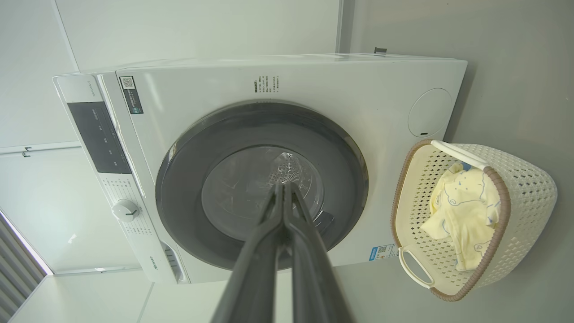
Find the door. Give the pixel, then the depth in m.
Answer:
(259, 184), 0.556 m

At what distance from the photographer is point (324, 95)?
436 millimetres

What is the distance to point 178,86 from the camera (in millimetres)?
391

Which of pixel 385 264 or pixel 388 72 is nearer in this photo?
pixel 388 72

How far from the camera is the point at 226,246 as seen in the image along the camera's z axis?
1.918ft

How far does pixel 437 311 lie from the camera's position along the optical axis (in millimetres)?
615

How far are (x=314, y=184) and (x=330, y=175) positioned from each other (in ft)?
0.225

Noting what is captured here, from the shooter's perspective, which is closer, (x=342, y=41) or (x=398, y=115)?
(x=398, y=115)

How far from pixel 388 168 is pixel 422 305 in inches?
19.26

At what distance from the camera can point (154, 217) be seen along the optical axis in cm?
51.1

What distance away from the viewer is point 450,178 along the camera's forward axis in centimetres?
40.8

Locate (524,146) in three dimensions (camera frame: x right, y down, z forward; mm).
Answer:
(429, -27, 384)

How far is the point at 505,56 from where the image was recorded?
0.407 meters

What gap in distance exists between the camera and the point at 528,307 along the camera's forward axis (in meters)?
0.381

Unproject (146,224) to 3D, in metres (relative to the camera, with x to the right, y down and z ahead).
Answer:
(-0.325, 0.149, 0.519)

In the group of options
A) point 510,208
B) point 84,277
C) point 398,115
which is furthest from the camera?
point 84,277

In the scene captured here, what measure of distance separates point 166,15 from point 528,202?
1.153 m

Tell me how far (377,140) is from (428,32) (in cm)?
37.1
